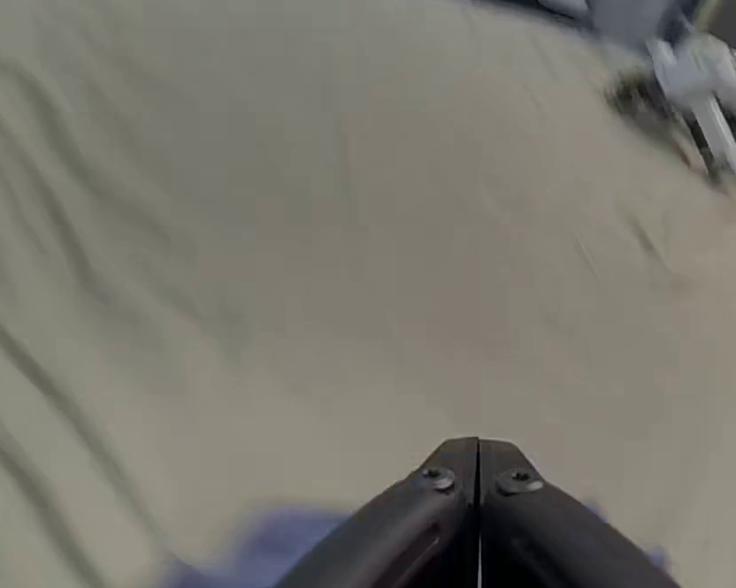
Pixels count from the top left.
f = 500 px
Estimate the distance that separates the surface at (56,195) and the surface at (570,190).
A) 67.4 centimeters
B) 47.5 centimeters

B

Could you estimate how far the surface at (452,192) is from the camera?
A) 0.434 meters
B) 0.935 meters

A

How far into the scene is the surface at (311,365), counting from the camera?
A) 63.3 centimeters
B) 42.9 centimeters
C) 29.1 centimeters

C

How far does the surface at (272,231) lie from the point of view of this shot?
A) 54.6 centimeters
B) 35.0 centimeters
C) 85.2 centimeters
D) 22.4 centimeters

B

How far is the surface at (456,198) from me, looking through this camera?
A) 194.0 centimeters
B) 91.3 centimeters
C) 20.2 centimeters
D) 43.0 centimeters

D

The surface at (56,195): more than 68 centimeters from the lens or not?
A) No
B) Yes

A

